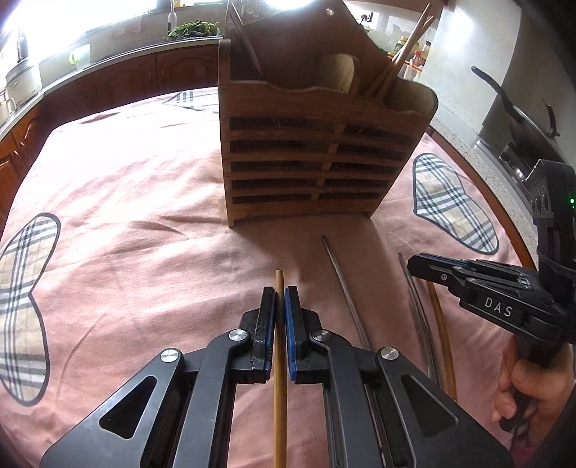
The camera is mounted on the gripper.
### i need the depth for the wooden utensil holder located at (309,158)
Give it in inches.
approximately 5.4 in

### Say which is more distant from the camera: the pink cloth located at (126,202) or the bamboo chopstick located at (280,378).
the pink cloth

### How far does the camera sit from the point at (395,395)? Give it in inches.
approximately 1.7 in

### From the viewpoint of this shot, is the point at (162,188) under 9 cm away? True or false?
false

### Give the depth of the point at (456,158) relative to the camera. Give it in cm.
approximately 35.0 cm

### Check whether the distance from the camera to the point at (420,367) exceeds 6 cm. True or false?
true

